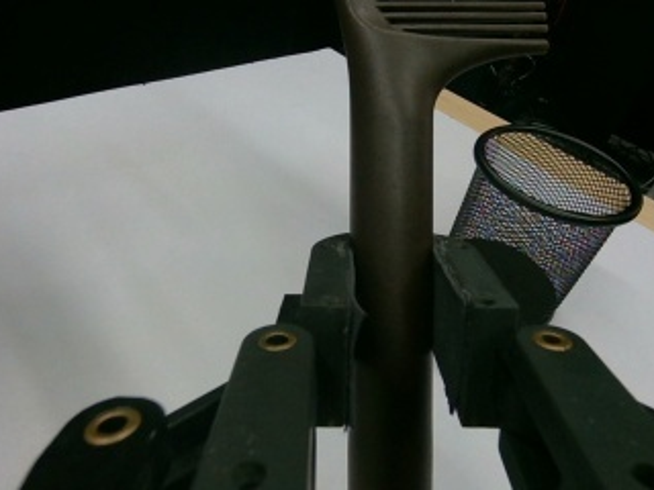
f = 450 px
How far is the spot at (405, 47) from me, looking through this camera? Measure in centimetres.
The camera is 7.7 centimetres from the spot at (405, 47).

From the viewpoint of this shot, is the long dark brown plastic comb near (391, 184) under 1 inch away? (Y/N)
N

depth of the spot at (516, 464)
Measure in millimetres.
The spot at (516, 464) sits about 63 millimetres away.

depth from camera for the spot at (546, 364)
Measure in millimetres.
Close to 58 millimetres.

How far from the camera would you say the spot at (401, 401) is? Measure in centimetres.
Maybe 8.3 centimetres.

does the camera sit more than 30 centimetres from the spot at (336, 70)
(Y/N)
Y

